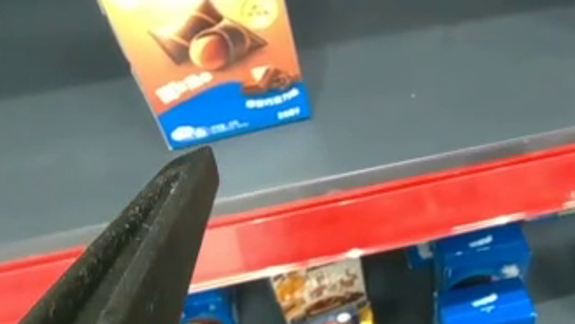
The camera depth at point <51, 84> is 43 cm.
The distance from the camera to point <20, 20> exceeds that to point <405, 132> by 16 cm.
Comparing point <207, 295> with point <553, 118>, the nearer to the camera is point <553, 118>.
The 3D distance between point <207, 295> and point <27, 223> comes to 36 cm.
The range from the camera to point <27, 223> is 34 cm.
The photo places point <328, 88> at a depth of 38 cm.
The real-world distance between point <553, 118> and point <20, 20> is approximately 41 cm.
